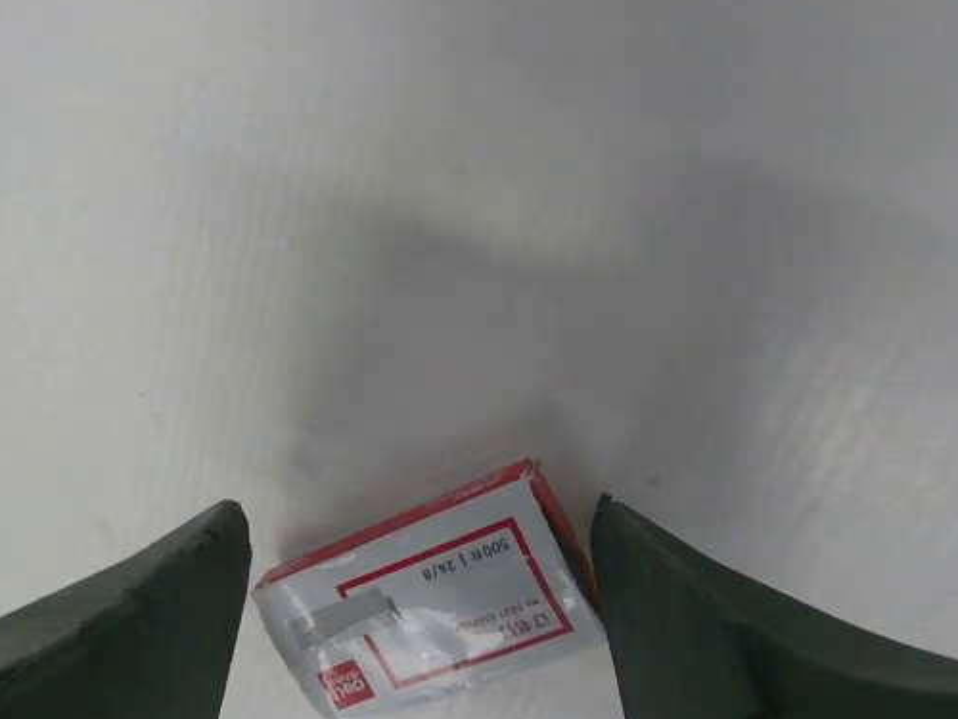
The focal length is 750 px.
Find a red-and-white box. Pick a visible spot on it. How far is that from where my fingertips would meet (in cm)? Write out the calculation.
Where the fingertips would meet: at (421, 514), depth ~ 14.9 cm
Red-and-white box: at (456, 593), depth ~ 14.7 cm
Ahead = object depth - fingertip depth = 14.7 - 14.9 = -0.2 cm
Right of the fingertips ~ 0.7 cm
Down from the fingertips ~ 1.6 cm
Total distance = sqrt(ahead**2 + right**2 + down**2) = sqrt((-0.2)**2 + 0.7**2 + 1.6**2) = 1.8 cm
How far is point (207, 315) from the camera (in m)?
0.162
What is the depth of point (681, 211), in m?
0.132
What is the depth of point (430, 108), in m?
0.138
